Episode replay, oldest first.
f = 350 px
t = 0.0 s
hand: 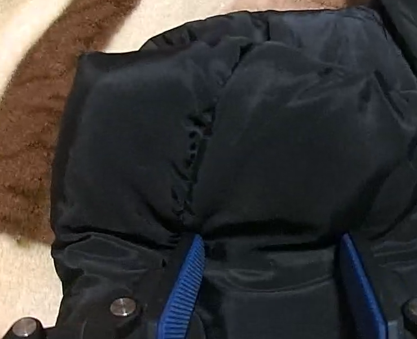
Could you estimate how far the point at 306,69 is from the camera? Estimated at 11.7 cm.
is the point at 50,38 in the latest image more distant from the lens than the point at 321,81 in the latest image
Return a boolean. true
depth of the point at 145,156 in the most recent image Its depth is about 11.1 cm.
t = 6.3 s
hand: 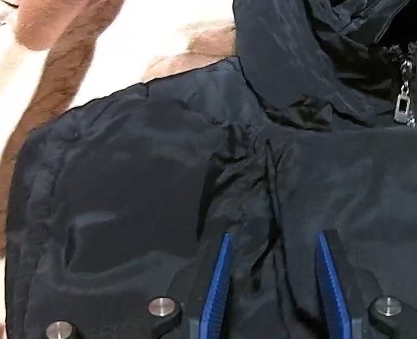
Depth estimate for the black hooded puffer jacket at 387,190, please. 13.4 cm from the camera.
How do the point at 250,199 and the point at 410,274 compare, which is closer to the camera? Going with the point at 410,274.
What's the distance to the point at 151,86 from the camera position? 23.5 cm, roughly.
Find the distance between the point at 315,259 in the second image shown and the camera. 12.9 cm from the camera.
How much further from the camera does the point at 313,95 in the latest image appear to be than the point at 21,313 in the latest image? 6.3 cm.
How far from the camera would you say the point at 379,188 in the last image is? Around 13.6 cm.
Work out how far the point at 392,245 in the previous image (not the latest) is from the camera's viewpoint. The point at 392,245 in the previous image (not the latest) sits about 11.8 cm away.
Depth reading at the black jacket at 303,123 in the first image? 10.8 cm, roughly.
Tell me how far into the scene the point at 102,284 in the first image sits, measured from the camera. Its depth is about 10.1 cm.
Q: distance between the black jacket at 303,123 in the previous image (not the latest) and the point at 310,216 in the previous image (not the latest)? About 3.1 cm.
